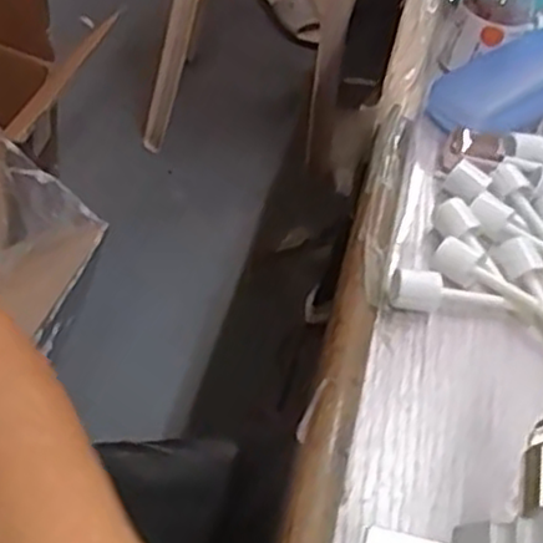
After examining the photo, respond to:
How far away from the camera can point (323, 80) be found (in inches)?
59.44

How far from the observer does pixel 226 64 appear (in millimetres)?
1834

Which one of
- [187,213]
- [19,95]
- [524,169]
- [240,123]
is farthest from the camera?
[240,123]

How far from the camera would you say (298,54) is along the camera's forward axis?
1880 millimetres

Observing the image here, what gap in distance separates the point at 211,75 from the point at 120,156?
16.07 inches

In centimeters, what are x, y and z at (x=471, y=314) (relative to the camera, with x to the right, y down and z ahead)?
(10.0, 2.1, 42.4)

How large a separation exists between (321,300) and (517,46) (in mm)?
538

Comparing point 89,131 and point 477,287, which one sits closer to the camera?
point 477,287

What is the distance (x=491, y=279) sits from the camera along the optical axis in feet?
1.403

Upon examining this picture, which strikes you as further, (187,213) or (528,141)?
(187,213)

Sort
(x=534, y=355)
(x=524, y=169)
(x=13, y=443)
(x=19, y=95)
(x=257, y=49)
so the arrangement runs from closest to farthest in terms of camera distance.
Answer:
1. (x=13, y=443)
2. (x=534, y=355)
3. (x=524, y=169)
4. (x=19, y=95)
5. (x=257, y=49)

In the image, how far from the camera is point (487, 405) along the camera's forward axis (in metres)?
0.395

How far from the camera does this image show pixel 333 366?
1.264 ft

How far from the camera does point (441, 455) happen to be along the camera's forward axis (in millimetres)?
376

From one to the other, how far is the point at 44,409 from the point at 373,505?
5.76 inches

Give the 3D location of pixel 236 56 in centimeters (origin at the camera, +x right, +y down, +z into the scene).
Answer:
(-8.0, -48.6, 185.6)

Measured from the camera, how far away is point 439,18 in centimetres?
62.9

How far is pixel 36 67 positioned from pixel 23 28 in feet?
0.215

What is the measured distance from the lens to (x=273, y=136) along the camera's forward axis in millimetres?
1661

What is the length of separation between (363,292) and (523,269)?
3.50 inches

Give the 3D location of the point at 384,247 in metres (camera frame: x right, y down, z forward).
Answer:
(0.059, -0.013, 0.436)

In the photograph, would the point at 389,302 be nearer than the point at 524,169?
Yes

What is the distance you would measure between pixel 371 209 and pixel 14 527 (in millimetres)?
274
